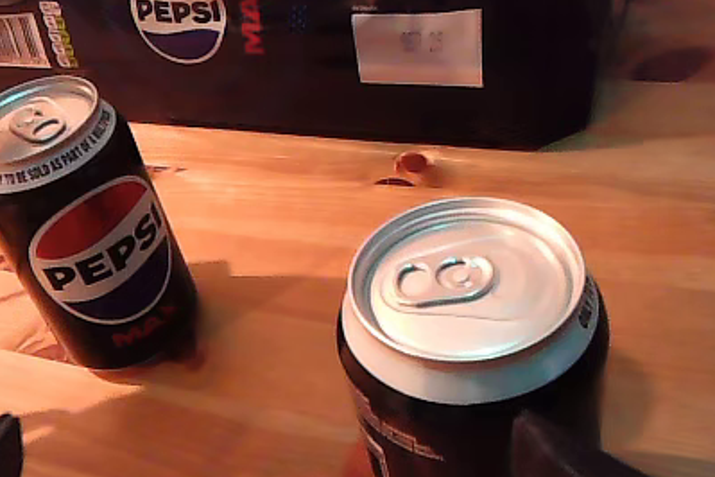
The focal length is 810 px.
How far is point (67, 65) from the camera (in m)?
0.488
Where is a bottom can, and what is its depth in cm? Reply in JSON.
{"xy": [475, 318], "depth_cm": 18.0}
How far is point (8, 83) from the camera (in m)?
0.524
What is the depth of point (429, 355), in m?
0.177
